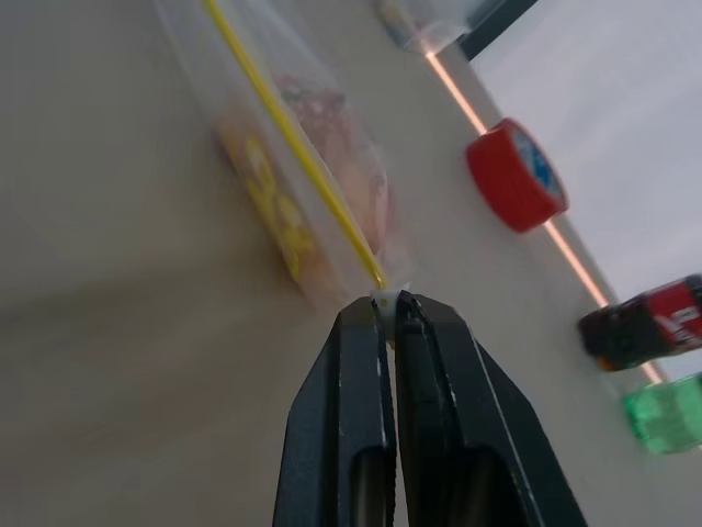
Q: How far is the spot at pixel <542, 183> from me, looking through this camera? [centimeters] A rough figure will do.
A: Around 42 cm.
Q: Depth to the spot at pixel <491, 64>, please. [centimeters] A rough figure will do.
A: Depth: 77 cm.
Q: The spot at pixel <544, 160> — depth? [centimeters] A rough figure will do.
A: The depth is 45 cm.
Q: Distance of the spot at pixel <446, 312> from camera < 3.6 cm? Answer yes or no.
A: No
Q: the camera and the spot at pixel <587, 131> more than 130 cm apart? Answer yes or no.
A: No
